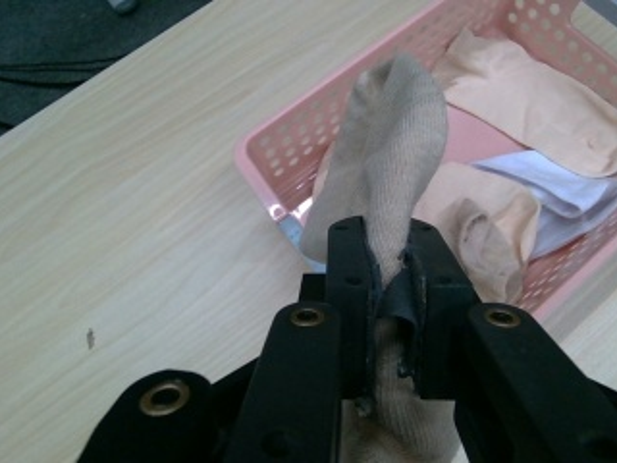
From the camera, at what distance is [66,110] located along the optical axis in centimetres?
41.5

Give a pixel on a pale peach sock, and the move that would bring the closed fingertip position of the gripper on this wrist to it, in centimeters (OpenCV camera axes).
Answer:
[542, 103], offset (18.8, -12.1, 24.0)

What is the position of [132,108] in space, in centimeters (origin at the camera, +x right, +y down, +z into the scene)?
(-16.4, -11.5, 40.7)

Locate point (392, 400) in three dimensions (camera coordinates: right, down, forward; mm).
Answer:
(18, 35, 86)

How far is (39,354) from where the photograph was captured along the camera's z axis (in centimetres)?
34.9

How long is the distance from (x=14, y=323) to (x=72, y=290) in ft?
0.168

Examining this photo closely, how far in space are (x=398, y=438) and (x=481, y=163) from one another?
28.9 cm

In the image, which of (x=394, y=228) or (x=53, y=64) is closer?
(x=394, y=228)

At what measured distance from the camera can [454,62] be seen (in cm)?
36.4

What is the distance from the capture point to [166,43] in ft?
1.397

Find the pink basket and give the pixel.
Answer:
(267, 174)

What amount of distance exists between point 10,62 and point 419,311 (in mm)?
1559

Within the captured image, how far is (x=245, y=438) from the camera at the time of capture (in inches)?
1.93

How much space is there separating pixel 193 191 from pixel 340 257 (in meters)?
0.305

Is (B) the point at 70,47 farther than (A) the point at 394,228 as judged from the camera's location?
Yes

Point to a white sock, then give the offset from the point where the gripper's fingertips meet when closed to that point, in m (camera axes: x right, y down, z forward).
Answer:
[567,193], offset (0.174, -0.036, 0.183)

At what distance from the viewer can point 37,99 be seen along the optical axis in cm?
122.7

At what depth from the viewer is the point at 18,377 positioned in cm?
34.6

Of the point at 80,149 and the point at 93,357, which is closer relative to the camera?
the point at 93,357

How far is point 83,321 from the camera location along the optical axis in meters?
0.352
